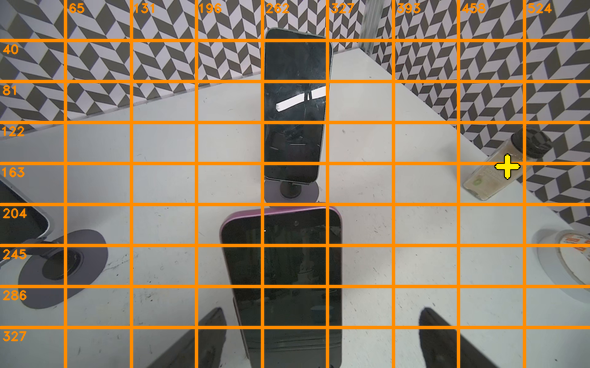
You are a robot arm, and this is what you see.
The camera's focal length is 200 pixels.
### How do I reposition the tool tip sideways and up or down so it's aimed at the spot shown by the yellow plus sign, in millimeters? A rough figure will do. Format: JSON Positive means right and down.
{"right_mm": 263, "down_mm": -3}

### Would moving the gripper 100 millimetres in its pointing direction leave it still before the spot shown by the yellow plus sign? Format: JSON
{"answer": true}

